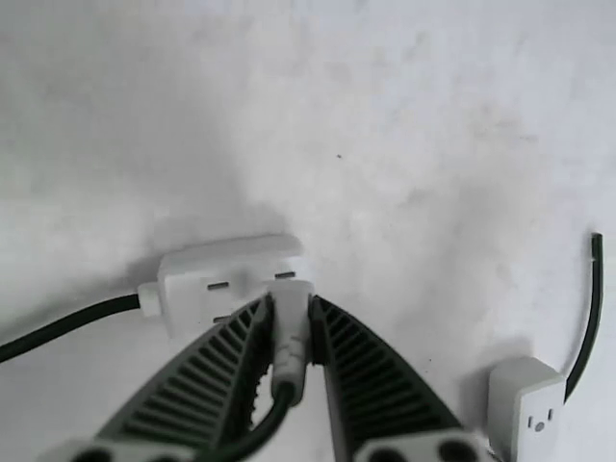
real distance point (x=474, y=188) to the white outlet block @ (x=226, y=274) (cm) = 11.6
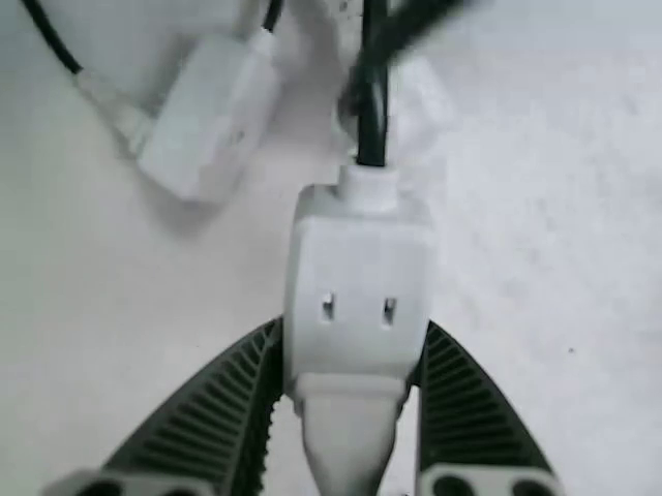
real distance the white socket block @ (x=356, y=270) to the white stub @ (x=347, y=443) (cm) = 3.8
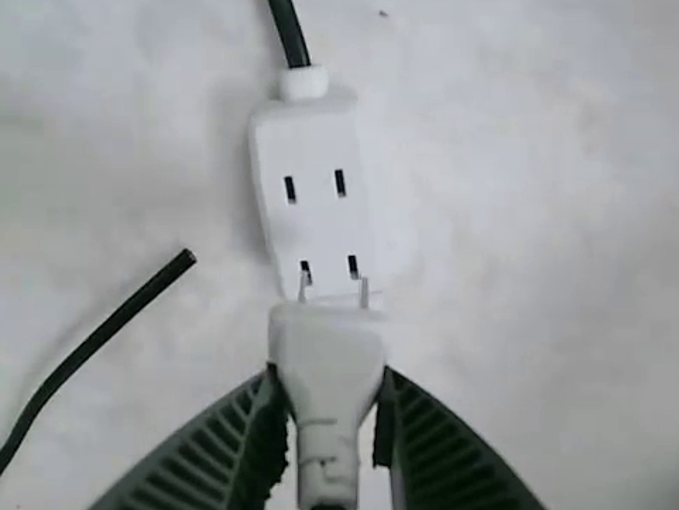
real distance the plug @ (x=326, y=351) to point (x=291, y=257) (cm) = 6.2
